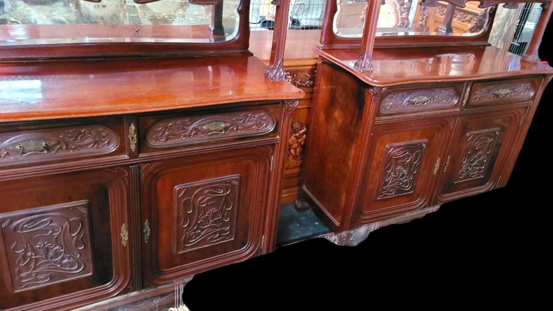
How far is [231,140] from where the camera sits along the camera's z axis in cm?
156

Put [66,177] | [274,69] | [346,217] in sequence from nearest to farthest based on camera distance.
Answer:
[66,177], [274,69], [346,217]

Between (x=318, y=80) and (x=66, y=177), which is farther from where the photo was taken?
(x=318, y=80)

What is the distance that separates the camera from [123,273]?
163 cm

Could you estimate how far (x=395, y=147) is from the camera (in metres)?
2.00

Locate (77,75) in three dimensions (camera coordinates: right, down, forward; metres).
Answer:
(-0.67, -0.27, 1.49)

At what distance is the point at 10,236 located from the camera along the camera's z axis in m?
1.39

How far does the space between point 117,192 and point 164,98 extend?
356 millimetres

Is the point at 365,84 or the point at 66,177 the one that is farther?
the point at 365,84

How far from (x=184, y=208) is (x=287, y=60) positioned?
2.80ft

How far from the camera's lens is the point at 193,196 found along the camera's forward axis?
63.9 inches

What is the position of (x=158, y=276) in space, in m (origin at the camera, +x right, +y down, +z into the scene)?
(-0.46, 0.47, 1.72)

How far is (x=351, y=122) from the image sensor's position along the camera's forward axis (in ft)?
6.31

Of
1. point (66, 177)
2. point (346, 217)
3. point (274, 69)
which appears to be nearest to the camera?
point (66, 177)

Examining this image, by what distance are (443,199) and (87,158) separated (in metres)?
1.78

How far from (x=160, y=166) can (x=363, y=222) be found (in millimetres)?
1098

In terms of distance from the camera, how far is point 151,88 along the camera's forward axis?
4.74 ft

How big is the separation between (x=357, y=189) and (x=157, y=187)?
0.93 metres

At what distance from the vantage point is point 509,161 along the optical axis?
2.42 m

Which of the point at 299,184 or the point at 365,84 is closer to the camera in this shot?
the point at 365,84

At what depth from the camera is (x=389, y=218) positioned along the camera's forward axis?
88.7 inches

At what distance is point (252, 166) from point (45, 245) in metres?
0.74

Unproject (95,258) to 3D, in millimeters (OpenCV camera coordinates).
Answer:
(-633, 359, 1551)
